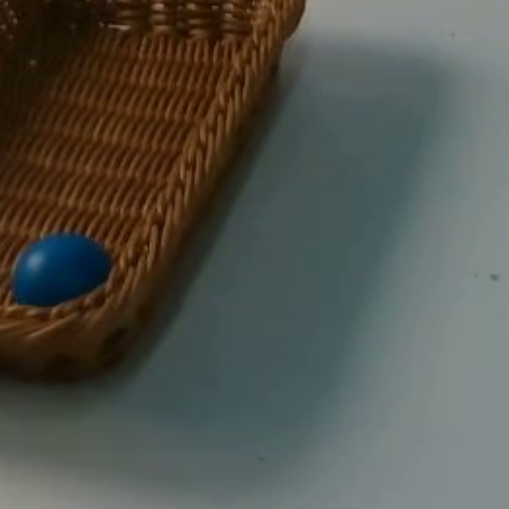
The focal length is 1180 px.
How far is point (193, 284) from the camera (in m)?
0.53
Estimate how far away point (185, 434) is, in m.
0.47
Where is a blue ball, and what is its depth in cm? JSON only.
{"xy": [63, 267], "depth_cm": 49.0}
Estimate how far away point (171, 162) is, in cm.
58.2
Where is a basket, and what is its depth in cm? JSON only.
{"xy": [67, 82], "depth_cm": 63.2}
